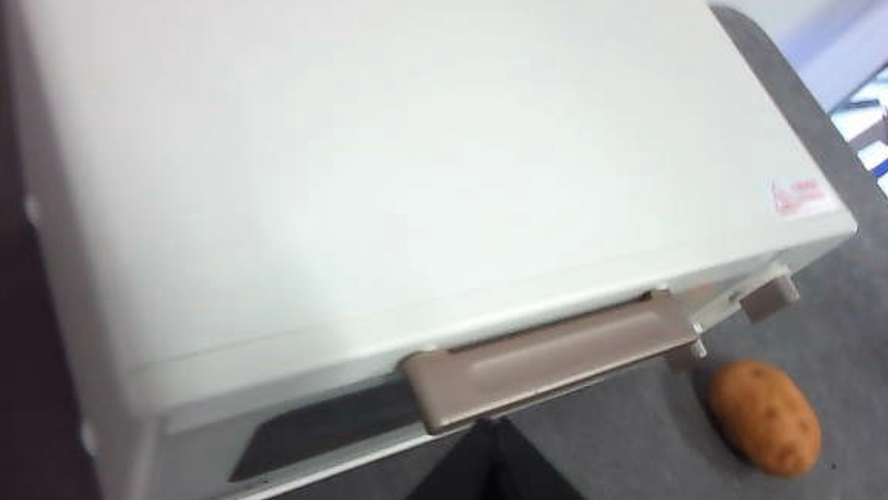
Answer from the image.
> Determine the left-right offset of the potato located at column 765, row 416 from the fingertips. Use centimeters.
Roughly 19cm right.
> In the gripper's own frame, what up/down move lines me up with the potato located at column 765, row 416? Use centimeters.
Shift 18cm down.
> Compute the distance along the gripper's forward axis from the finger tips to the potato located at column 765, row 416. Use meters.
Approximately 0.33m.
